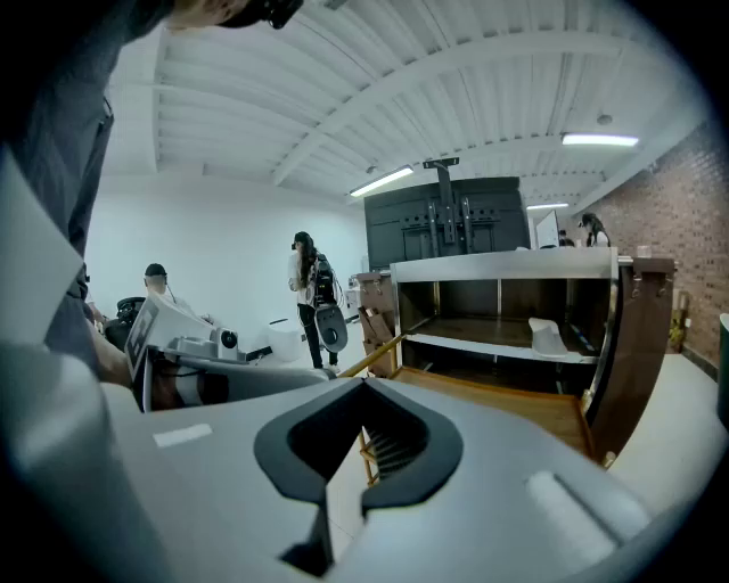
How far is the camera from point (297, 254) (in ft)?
5.07

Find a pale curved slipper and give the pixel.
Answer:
[545, 334]

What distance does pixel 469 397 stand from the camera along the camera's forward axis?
0.44m

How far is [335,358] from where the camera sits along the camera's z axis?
1.77m

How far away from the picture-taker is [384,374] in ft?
2.81

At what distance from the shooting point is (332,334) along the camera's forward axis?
1522 millimetres

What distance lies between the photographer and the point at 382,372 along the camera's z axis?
2.838 ft

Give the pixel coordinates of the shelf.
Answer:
[467, 331]

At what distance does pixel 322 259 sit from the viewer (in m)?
1.54
